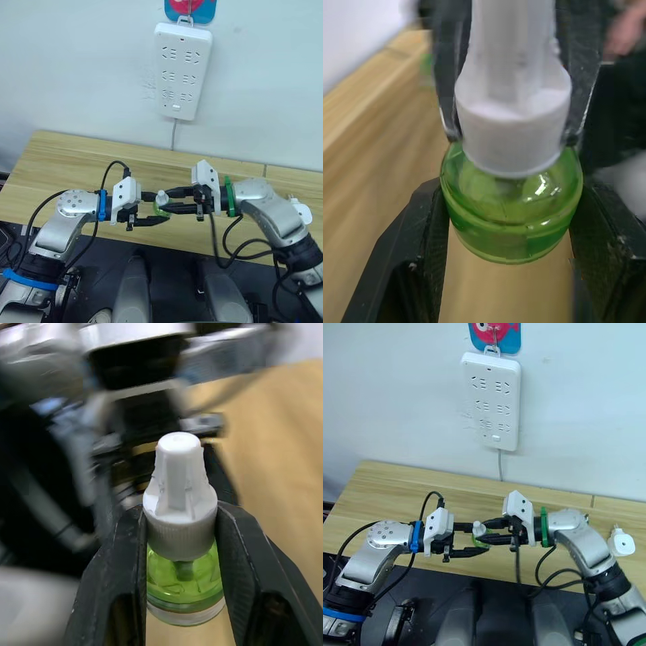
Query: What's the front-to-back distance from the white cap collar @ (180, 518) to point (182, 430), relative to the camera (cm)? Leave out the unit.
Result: 7
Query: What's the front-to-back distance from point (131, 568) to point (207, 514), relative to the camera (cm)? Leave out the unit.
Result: 2
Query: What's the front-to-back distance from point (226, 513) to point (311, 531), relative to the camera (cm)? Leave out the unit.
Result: 17
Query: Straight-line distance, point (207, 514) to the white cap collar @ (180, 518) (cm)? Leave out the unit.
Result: 1
